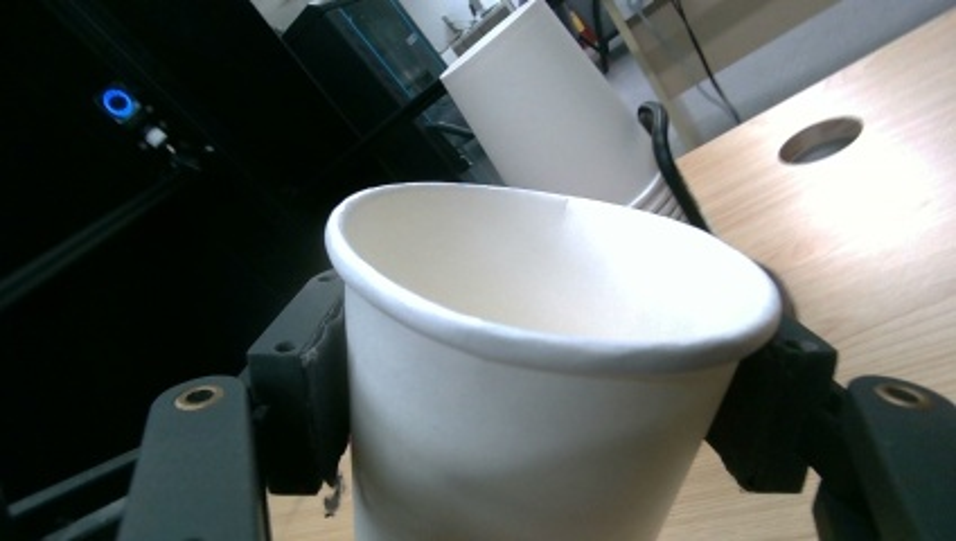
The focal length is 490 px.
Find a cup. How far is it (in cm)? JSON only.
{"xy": [497, 433], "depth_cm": 5.8}
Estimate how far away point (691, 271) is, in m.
0.09
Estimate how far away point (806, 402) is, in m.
0.07
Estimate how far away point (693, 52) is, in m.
1.33
